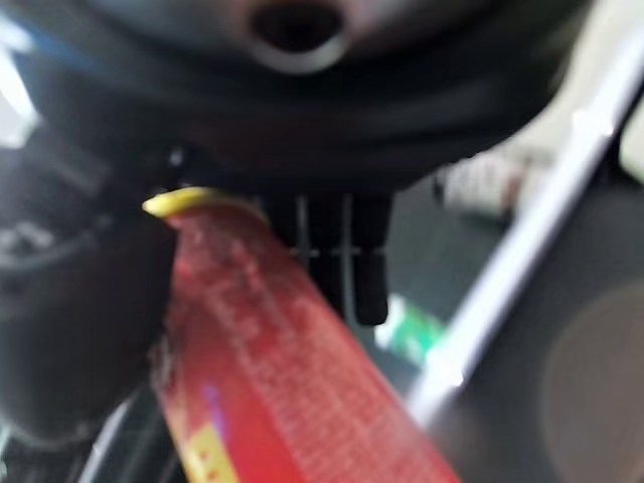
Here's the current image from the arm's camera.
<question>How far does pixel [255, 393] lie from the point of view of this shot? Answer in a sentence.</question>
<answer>The picture puts pixel [255, 393] at a depth of 8.6 cm.</answer>
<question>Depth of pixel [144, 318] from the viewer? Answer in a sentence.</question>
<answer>From the viewpoint of this photo, pixel [144, 318] is 9.2 cm away.</answer>
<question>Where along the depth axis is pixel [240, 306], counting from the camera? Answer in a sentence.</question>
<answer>Measured from the camera, pixel [240, 306] is 9.2 cm away.</answer>
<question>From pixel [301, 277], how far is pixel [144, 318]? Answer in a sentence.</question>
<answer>The straight-line distance between pixel [301, 277] and pixel [144, 318] is 4.9 cm.</answer>
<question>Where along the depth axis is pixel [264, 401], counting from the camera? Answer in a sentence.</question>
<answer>Relative to the camera, pixel [264, 401] sits at a depth of 8.5 cm.</answer>
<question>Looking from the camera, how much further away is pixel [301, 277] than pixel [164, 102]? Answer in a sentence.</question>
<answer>Pixel [301, 277] is more remote from the camera than pixel [164, 102] by 5.3 cm.</answer>
